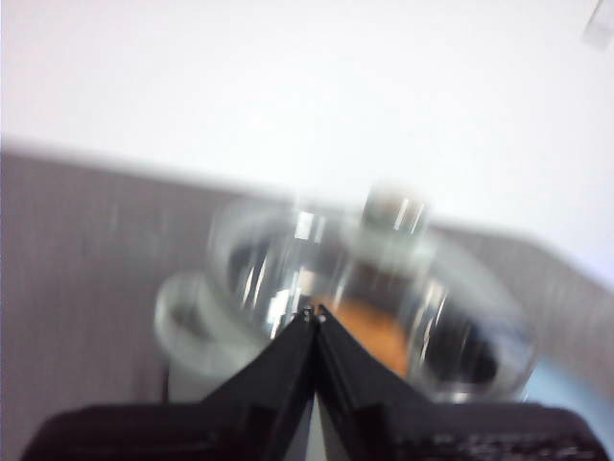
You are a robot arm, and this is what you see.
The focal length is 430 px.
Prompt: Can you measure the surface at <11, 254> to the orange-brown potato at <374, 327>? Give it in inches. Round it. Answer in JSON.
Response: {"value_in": 14}

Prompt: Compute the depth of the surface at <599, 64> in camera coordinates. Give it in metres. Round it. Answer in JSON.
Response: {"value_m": 0.97}

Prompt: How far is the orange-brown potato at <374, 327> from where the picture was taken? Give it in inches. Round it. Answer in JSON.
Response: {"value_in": 14}

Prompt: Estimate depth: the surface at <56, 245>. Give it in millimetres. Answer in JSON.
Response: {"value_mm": 469}

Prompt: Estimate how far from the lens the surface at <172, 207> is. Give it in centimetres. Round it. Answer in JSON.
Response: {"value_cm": 64}

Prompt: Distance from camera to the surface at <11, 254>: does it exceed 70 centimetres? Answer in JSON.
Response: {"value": false}

